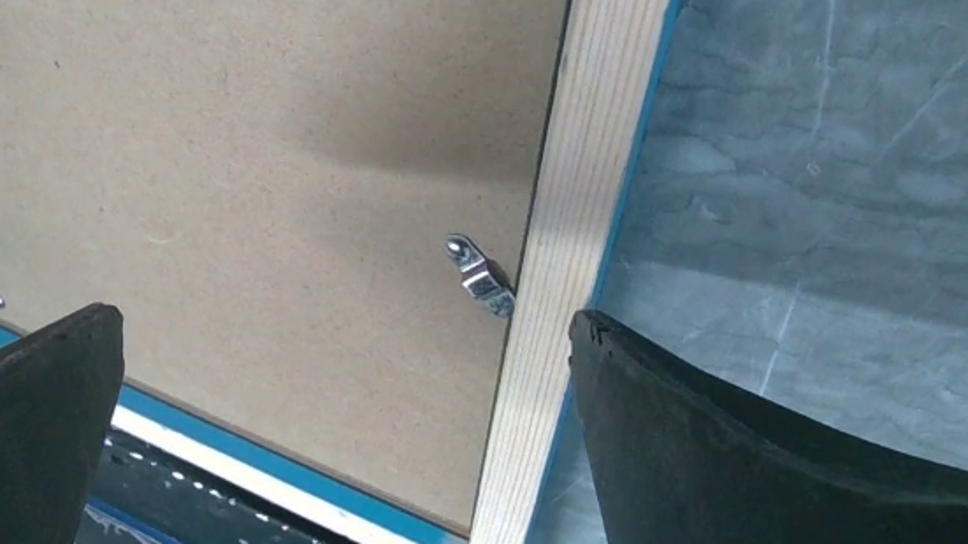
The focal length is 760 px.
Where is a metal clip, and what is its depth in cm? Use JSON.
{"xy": [485, 281], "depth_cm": 17.7}
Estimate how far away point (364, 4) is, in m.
0.153
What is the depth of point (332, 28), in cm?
16.0
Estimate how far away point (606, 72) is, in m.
0.136
